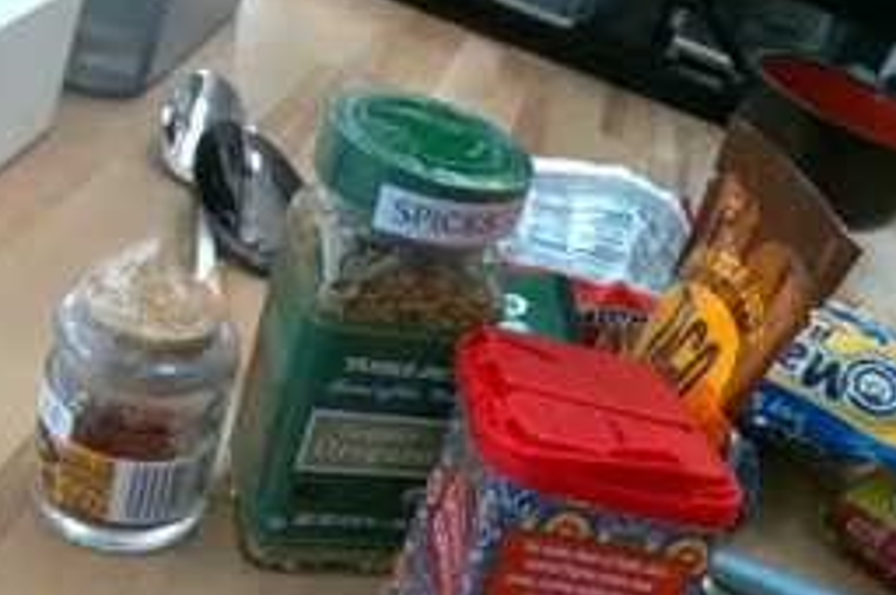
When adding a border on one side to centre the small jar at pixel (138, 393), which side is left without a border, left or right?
right
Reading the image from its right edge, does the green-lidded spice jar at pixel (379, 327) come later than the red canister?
yes
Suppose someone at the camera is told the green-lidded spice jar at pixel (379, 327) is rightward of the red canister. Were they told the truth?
no
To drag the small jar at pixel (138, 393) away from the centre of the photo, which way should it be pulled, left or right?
left
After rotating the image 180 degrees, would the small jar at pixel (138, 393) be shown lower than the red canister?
yes
